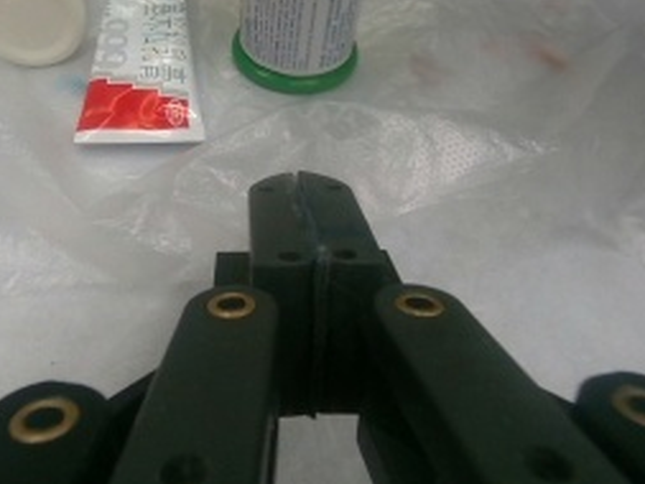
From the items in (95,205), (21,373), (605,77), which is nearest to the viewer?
(21,373)

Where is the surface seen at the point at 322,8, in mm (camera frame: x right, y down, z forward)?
(0, -61, 147)

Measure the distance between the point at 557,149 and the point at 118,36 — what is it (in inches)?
5.15

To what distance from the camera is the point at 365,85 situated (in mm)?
170

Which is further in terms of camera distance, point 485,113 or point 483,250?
point 485,113

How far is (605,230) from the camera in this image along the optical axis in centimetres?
15.0

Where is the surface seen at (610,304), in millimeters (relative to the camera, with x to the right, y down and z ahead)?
(67, 15, 137)

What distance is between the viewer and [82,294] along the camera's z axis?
4.64 inches

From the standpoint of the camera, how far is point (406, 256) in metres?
0.14

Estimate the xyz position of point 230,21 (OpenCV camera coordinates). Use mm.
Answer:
(-29, -70, 175)

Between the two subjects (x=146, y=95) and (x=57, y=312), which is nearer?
(x=57, y=312)

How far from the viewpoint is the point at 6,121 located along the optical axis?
0.14 metres

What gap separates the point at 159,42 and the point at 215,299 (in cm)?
11.1

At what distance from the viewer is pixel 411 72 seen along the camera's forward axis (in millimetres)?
176

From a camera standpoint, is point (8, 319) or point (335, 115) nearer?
point (8, 319)

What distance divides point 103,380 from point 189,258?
0.03 meters

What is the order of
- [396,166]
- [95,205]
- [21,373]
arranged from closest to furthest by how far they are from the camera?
[21,373], [95,205], [396,166]

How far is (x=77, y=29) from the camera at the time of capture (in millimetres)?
155

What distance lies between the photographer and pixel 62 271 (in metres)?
0.12

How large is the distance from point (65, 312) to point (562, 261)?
118 millimetres

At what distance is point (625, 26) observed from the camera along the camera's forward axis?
8.09 inches

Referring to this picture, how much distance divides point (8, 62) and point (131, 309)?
91 millimetres

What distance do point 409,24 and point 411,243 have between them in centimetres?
9.0
